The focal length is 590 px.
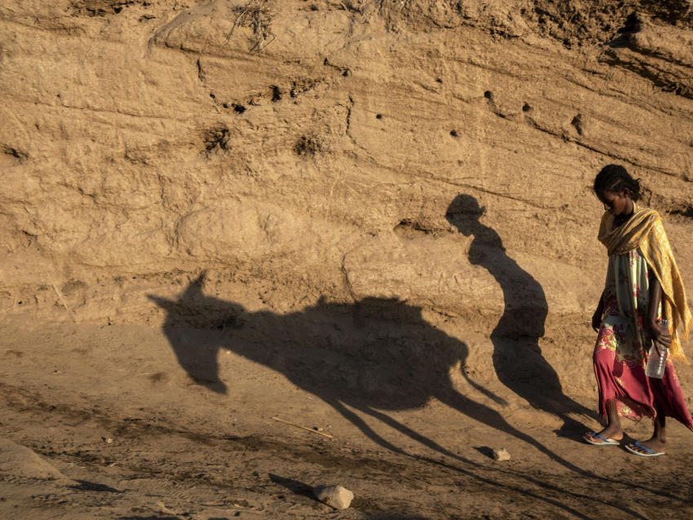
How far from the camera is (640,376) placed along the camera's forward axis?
3.61 meters

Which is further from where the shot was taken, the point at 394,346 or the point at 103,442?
the point at 394,346

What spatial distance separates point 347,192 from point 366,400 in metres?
1.48

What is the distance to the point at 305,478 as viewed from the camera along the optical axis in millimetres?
2613

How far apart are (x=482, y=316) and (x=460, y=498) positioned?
6.22 feet

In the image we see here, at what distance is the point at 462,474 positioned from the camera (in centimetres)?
293

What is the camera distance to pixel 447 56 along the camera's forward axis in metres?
4.22

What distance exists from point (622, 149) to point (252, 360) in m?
3.14

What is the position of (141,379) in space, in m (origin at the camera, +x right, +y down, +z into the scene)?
(-1.28, 0.75, 3.66)

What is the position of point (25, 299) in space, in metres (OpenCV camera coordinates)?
(-2.25, 0.28, 4.11)

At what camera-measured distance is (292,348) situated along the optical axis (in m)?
4.18

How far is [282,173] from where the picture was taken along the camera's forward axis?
427 centimetres

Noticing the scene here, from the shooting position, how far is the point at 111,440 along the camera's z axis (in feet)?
9.13

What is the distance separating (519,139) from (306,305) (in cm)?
201

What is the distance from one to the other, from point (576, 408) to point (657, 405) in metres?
0.60

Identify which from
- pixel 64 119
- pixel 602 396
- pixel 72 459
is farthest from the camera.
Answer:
pixel 64 119

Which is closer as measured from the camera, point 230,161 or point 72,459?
point 72,459

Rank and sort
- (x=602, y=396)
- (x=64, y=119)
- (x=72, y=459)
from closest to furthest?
(x=72, y=459), (x=602, y=396), (x=64, y=119)

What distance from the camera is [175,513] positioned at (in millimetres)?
1982

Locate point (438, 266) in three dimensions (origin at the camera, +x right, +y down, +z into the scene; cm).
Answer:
(66, 5, 427)

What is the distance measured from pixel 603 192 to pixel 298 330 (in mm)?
2181

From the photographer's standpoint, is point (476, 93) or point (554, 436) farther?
point (476, 93)

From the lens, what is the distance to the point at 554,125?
4.39m
